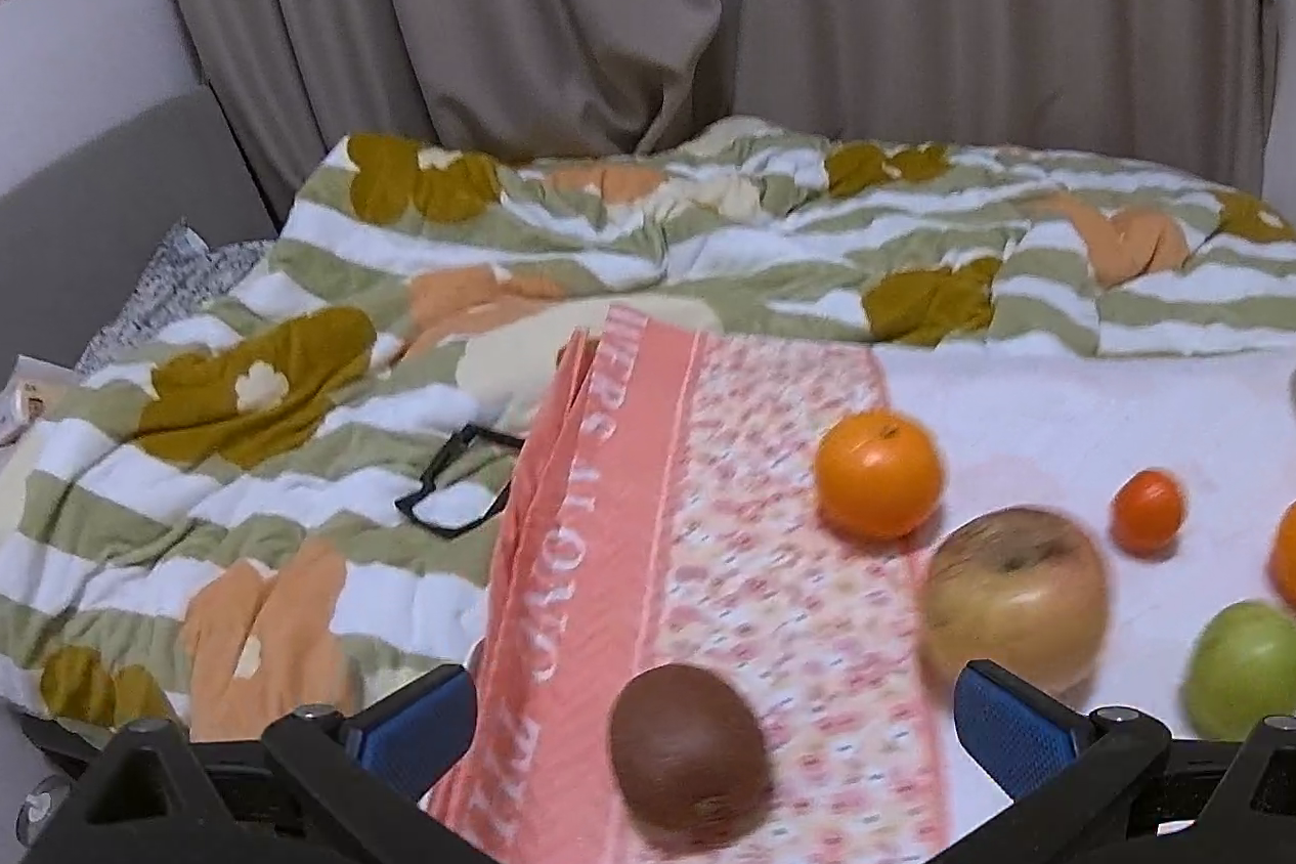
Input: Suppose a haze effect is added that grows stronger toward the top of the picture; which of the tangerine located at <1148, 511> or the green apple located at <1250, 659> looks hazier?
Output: the tangerine
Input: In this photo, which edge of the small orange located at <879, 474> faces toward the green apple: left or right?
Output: right
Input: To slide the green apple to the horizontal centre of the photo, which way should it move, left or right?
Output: left
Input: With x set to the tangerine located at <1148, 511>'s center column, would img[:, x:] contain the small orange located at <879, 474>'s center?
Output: no
